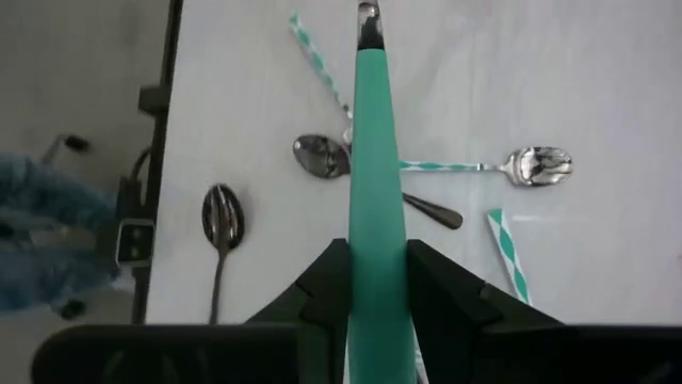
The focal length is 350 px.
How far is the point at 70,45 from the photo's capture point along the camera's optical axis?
138.8 centimetres

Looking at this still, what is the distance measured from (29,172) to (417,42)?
3.357ft

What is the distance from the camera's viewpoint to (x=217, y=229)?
1.078 ft

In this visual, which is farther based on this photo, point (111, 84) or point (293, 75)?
point (111, 84)

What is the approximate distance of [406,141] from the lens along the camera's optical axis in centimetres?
33.2

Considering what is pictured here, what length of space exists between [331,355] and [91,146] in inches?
63.30

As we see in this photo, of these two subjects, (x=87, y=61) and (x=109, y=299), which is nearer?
(x=109, y=299)

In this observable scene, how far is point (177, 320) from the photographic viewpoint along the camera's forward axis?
343 mm

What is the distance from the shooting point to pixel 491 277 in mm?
309

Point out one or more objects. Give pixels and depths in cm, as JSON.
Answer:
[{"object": "teal-handled spoon", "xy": [374, 160], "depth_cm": 10.4}]

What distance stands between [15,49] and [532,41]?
76.86 inches

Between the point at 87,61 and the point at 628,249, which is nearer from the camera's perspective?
the point at 628,249

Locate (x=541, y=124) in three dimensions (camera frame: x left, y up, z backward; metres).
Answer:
(-0.185, 0.065, -0.317)

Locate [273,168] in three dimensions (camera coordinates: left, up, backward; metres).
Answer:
(0.070, 0.026, -0.348)

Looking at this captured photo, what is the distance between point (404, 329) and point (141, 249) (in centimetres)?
32.9

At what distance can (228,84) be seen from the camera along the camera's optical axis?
1.198 ft

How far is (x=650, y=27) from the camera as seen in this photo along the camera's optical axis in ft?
1.024

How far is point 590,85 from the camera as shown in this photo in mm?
314
